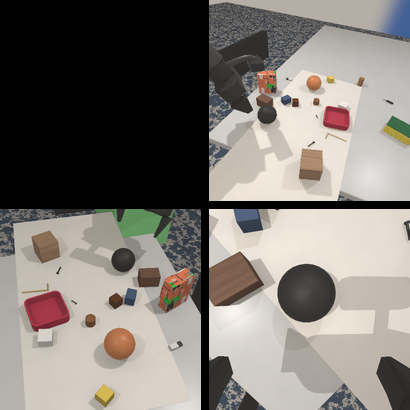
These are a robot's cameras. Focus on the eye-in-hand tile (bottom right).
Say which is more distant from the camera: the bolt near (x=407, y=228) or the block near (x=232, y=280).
From the camera's viewpoint, the farther of the bolt near (x=407, y=228) and the block near (x=232, y=280) is the bolt.
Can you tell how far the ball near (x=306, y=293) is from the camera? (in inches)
Looking through the camera, the ball near (x=306, y=293) is about 5.6 inches away.
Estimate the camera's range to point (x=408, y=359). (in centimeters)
In camera coordinates, point (x=408, y=359) has a depth of 23.4 centimeters.
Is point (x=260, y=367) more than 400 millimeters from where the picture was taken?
no
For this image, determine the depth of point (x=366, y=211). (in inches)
From where the picture was taken, point (x=366, y=211) is about 8.5 inches away.
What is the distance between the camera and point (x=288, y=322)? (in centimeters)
Point (x=288, y=322) has a depth from the camera of 20.7 centimeters.
